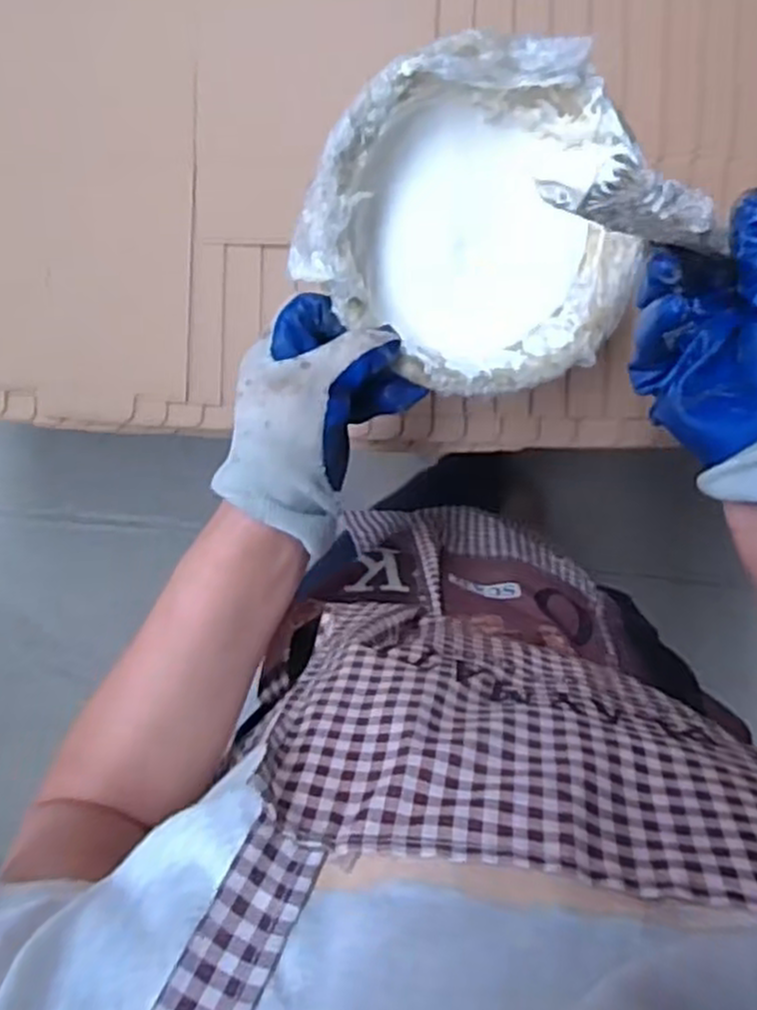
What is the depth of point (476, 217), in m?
0.42
